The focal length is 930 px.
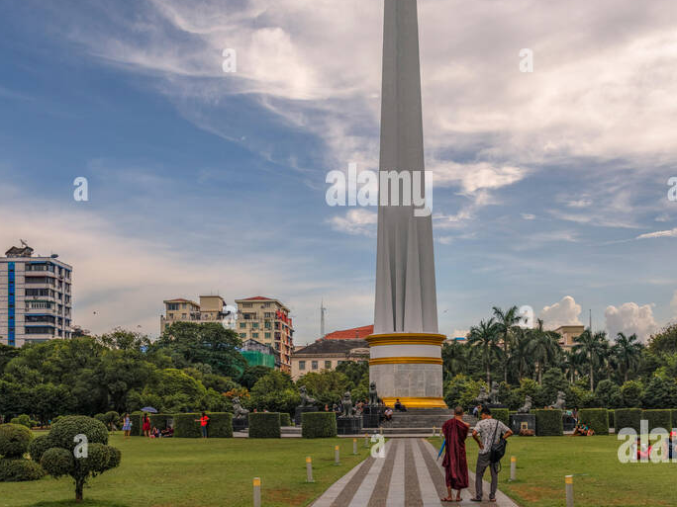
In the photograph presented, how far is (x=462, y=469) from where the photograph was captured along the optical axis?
22038 mm

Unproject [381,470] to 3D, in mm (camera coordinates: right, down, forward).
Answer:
(1495, 7464, 31955)

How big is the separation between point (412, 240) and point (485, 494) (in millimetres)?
51107

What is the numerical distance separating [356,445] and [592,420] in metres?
20.4

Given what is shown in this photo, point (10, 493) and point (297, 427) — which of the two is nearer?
point (10, 493)

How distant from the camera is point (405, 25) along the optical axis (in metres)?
73.9

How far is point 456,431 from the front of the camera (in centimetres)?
2218

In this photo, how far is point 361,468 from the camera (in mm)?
33114

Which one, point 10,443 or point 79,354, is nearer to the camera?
point 10,443

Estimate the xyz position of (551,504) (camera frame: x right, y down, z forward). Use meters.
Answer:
(4.97, 5.84, 21.49)

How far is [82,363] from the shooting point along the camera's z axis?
69.5m

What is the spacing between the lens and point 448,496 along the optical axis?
22612mm

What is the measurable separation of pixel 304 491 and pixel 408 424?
39.0 meters

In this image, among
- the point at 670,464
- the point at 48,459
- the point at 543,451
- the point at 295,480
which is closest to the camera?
the point at 48,459

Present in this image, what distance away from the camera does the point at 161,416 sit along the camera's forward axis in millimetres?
59916

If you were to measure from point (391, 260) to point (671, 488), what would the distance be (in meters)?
50.3

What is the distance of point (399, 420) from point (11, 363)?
30.4 m

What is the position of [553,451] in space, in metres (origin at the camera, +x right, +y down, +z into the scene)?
(9.70, 8.90, 41.54)

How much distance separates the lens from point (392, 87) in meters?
74.0

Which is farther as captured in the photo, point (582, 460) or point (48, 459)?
point (582, 460)

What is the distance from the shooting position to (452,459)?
22.2 m

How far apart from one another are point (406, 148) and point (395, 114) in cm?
289

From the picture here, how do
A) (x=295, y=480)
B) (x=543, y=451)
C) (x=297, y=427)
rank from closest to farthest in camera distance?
1. (x=295, y=480)
2. (x=543, y=451)
3. (x=297, y=427)
